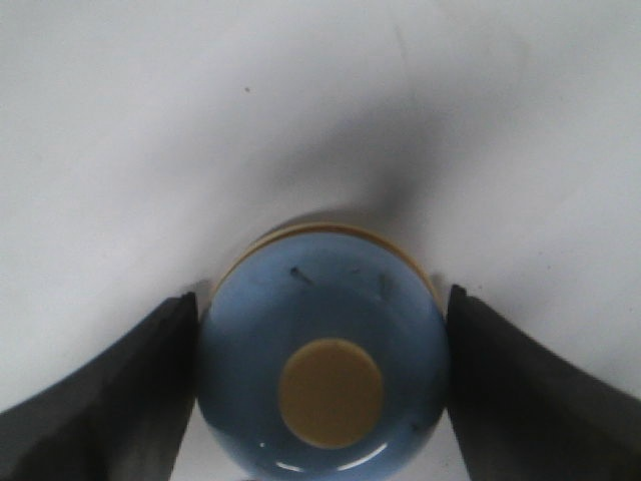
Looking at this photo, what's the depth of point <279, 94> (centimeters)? 13.3 cm
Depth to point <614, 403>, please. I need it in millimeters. 71 mm
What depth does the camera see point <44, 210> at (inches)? 5.1 in
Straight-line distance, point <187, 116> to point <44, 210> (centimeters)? 4.4 cm
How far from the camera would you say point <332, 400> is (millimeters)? 89 mm
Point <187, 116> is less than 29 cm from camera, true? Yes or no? yes
